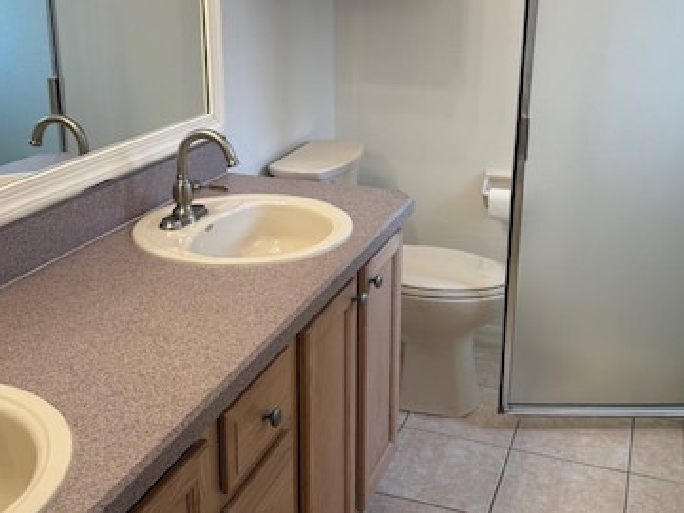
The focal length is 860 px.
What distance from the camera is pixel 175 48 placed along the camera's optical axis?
2.12m

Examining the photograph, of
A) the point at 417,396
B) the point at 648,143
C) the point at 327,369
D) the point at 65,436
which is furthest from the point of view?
the point at 417,396

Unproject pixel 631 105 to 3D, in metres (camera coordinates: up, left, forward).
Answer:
(0.42, -0.81, 2.33)

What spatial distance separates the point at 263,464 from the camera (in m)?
1.50

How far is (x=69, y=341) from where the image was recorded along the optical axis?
136 cm

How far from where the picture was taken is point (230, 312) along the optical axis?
1459 mm

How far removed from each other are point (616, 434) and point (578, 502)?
402 mm

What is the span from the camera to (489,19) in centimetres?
287

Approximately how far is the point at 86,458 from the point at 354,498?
110cm

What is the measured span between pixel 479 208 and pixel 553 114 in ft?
2.63

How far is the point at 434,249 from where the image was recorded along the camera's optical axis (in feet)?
9.96

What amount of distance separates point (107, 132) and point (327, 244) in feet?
1.84

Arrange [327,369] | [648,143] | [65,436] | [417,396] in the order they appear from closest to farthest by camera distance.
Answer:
[65,436], [327,369], [648,143], [417,396]

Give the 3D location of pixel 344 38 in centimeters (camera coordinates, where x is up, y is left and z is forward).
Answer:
(79, -1, 305)

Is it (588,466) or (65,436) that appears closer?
(65,436)

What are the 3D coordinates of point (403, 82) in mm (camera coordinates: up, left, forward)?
(626, -222, 3040)

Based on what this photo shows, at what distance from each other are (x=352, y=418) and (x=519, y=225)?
87 cm

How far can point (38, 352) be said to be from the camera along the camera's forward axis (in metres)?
1.32

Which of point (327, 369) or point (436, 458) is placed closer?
point (327, 369)

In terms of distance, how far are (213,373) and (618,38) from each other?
1.57 m

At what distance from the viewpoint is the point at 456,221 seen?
319 cm

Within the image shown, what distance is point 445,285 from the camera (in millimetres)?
2658
